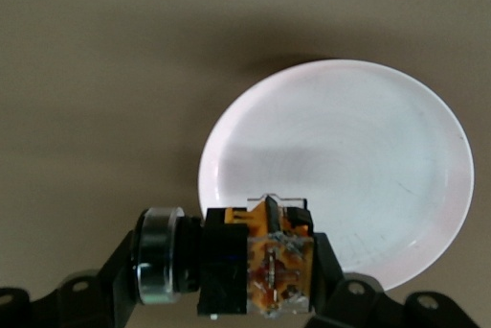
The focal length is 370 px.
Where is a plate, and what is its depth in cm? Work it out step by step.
Location: (349, 135)
Opposite edges: (227, 110), (467, 211)
Apparent size = sqrt((467 - 227)**2 + (211 - 110)**2) = 260 px
Real size ~ 17.6 cm
Depth = focal length * real size / apparent size = 370 * 17.6 / 260 = 25.0 cm
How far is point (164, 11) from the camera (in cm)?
24.2
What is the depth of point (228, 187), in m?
0.28
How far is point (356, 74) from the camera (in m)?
0.24
